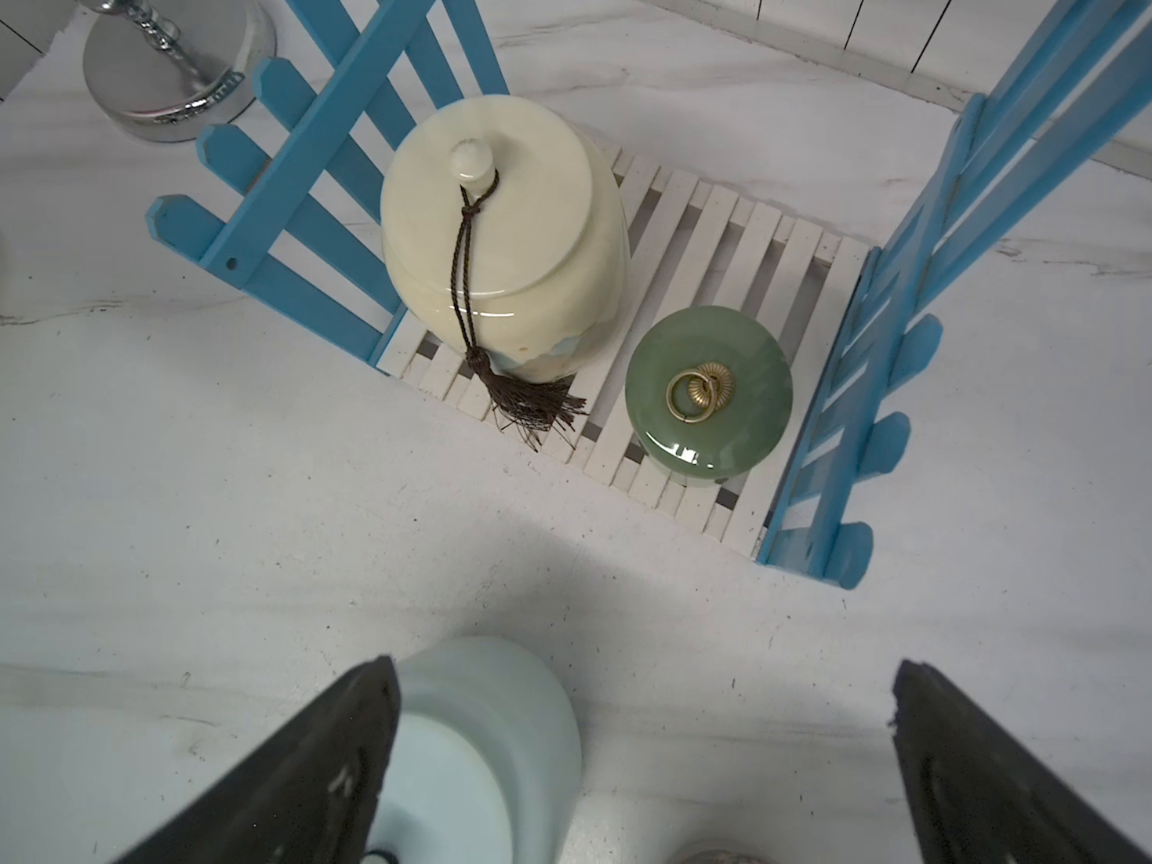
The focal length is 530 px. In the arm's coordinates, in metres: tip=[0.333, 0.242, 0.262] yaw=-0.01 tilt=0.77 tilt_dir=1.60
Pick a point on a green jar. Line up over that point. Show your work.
Green jar: at (707, 365)
Where the gripper would land: (660, 611)
Offset right in the picture ≈ 0.023 m
Offset up in the picture ≈ 0.106 m
Picture right, in the arm's axes = (cos(yaw), sin(yaw)) = (cos(-0.01), sin(-0.01)) = (1.000, -0.010)
Picture up, in the arm's axes = (-sin(yaw), cos(yaw)) = (0.010, 1.000)
Move = offset right · picture right + offset up · picture up = 0.023 · (1.000, -0.010) + 0.106 · (0.010, 1.000) = (0.024, 0.106) m
New position = tip + move = (0.333, 0.242) + (0.024, 0.106) = (0.357, 0.348) m
Distance to move = √(0.024² + 0.106²) = 0.109 m
Lined up to begin with (within 0.02 m)? 0.109 ≥ 0.02, so no
